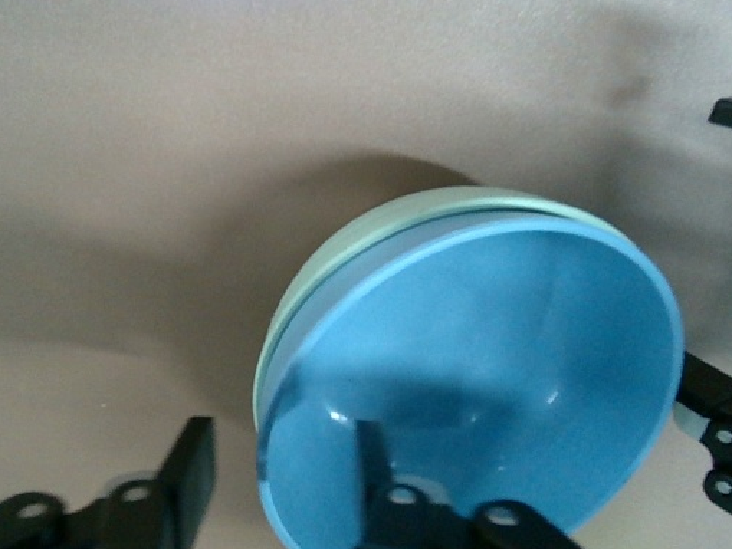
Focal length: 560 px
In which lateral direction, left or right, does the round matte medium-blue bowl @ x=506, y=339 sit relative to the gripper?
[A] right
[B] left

A

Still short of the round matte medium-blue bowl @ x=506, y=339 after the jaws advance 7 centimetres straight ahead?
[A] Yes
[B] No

B

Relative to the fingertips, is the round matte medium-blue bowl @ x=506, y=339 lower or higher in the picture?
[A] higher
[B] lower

A

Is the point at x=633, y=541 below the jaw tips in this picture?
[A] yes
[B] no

A

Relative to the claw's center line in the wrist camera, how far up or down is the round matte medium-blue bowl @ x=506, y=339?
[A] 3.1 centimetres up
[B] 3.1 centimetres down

A

